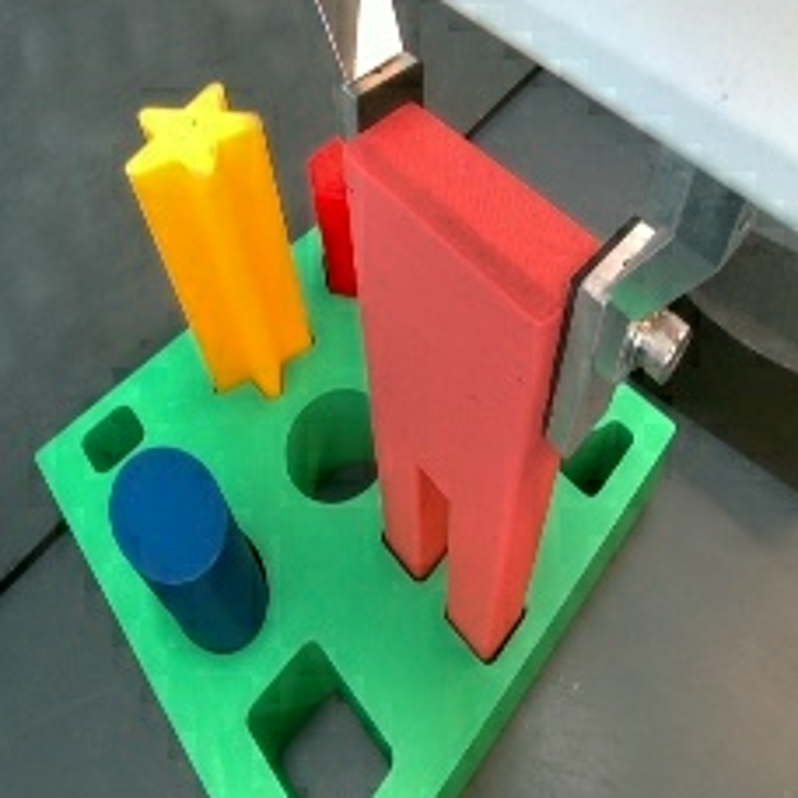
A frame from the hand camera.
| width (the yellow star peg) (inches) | 2.1 |
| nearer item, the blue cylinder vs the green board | blue cylinder |
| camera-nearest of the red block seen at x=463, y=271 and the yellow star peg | red block |
